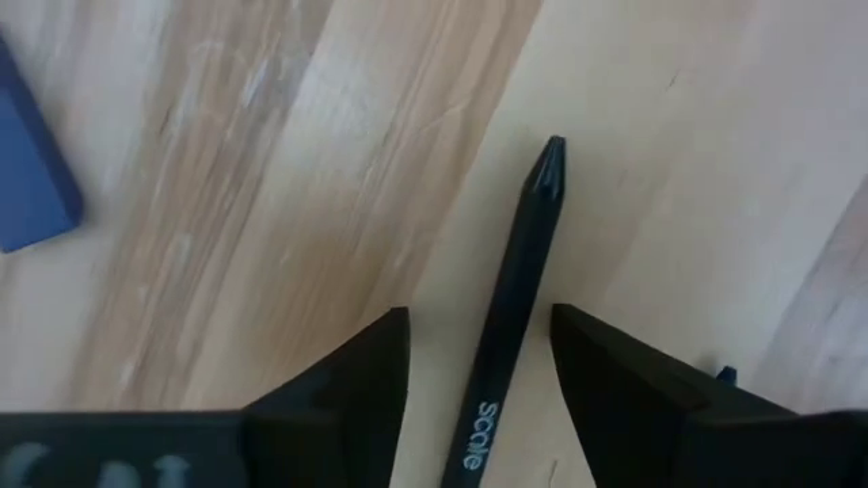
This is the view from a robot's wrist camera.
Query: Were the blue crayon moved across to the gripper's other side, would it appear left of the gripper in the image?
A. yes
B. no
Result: B.
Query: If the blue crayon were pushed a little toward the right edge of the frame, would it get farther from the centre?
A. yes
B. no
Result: B.
